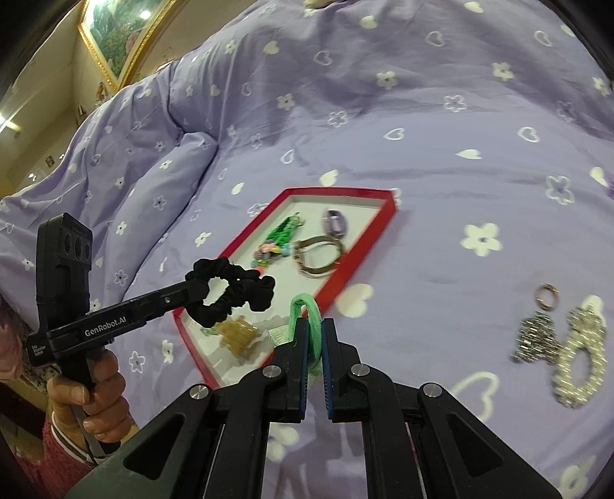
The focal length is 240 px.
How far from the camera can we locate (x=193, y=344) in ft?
0.879

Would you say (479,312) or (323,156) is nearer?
(479,312)

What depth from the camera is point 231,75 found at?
0.457 meters

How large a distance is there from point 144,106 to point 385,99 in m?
0.884

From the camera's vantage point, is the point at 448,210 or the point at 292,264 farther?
the point at 292,264

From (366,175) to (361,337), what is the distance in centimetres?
25.7

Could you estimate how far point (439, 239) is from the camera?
216 millimetres

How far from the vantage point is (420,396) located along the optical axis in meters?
0.062

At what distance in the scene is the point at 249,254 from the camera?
1.186 feet

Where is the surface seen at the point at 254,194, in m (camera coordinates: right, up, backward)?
(-0.122, 0.146, -0.475)

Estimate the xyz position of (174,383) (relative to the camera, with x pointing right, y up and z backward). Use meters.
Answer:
(-0.183, -0.160, -0.248)

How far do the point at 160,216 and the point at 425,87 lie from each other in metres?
0.739

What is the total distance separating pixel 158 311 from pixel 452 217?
293 mm

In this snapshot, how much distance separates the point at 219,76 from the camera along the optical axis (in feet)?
1.547

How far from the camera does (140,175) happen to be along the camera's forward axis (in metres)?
0.652

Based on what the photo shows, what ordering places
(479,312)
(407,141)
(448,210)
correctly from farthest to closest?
(407,141), (448,210), (479,312)

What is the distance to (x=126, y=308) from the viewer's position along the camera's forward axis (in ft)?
0.394

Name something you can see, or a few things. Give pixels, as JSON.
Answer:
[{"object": "green hair tie", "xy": [305, 311]}]
